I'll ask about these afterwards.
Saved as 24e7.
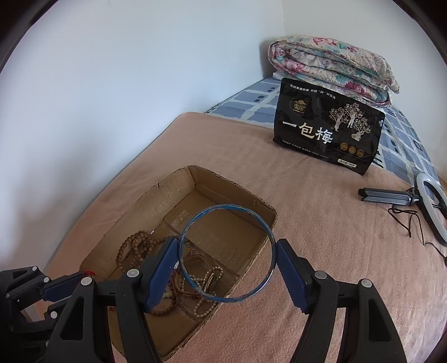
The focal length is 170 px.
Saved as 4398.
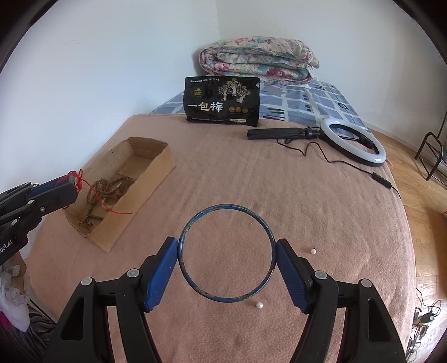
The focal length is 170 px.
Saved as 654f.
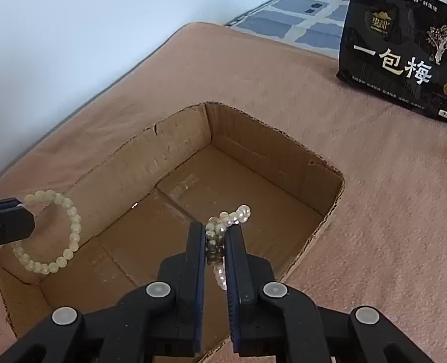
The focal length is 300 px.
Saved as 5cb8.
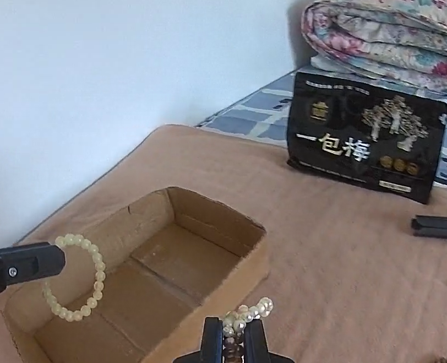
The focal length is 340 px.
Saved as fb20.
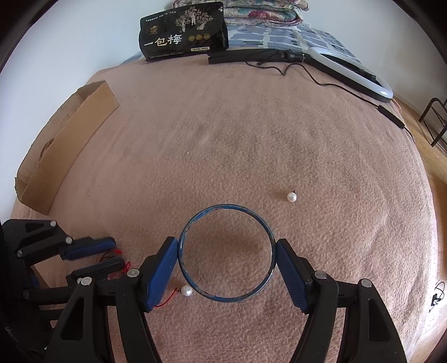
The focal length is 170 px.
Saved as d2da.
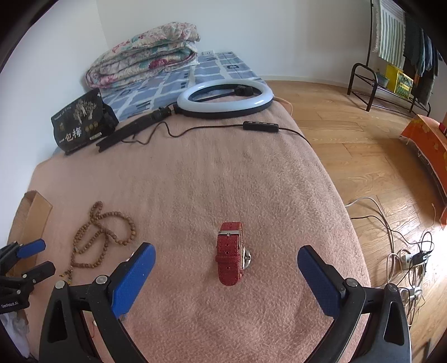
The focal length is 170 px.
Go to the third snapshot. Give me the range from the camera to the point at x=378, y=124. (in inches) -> The point at x=378, y=124 sits about 13.2 in away.
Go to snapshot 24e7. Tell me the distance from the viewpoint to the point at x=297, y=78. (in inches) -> I'd say 27.9 in.
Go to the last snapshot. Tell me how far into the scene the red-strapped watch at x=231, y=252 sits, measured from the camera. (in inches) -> Looks like 5.4 in.
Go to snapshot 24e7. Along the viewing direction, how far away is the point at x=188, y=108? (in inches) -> The depth is 19.8 in.
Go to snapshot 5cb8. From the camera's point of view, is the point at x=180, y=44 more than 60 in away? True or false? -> false
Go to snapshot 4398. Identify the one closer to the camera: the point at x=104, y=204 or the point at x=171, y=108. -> Closer: the point at x=104, y=204
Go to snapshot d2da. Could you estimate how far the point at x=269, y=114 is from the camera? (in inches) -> 13.6 in or so.
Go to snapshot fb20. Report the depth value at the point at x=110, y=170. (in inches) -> Approximately 7.1 in.
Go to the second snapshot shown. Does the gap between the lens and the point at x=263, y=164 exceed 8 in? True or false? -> true
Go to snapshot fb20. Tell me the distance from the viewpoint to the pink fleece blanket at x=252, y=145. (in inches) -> The camera is 6.8 in from the pink fleece blanket at x=252, y=145.
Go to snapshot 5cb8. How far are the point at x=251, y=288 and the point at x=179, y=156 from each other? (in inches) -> Close to 13.0 in.
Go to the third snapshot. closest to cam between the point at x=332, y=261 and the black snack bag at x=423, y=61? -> It looks like the point at x=332, y=261 is nearer.
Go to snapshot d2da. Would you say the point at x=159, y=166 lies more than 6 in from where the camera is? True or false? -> true
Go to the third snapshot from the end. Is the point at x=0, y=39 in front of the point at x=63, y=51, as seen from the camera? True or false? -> true
